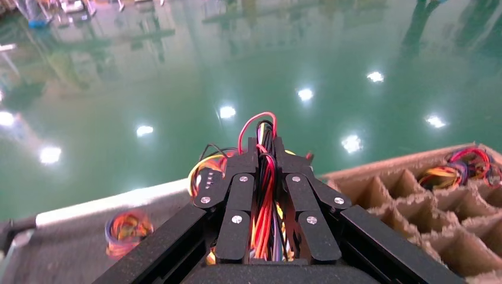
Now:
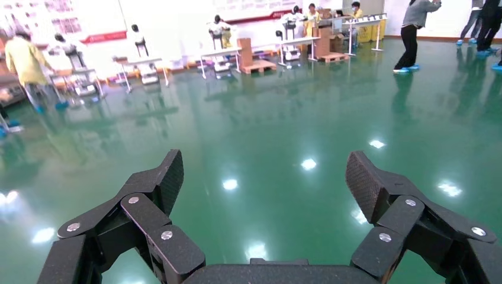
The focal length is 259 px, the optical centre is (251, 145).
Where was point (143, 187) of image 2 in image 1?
on the gripper
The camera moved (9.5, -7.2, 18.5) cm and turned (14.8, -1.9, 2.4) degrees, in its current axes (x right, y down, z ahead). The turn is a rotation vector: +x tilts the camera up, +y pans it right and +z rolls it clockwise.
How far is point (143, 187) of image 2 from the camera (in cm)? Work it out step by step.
Same point in image 1: it moves with the camera, so can't triangulate
Depth by eye ≈ 11.5 cm
